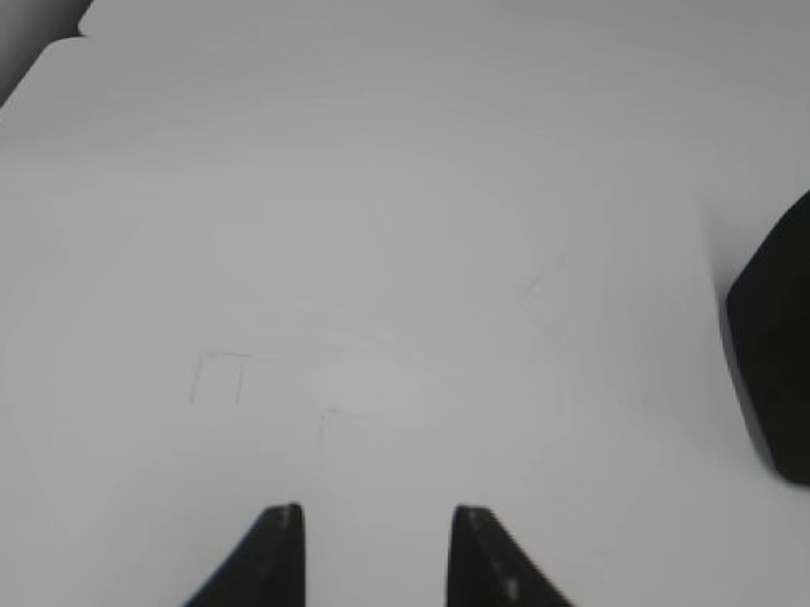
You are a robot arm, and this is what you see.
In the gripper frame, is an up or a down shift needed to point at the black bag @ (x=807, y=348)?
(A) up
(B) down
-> B
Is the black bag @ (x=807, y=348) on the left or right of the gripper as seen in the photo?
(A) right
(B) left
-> A
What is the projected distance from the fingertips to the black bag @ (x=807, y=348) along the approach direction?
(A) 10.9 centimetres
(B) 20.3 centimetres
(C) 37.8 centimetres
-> B
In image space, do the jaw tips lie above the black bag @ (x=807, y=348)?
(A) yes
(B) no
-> B
